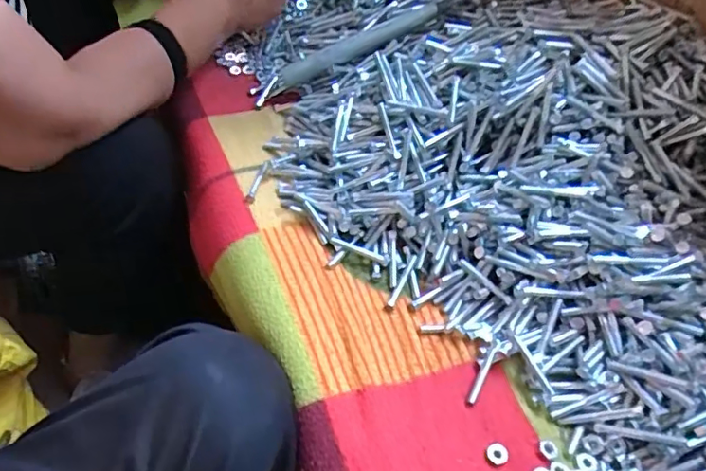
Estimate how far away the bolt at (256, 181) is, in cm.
56.9
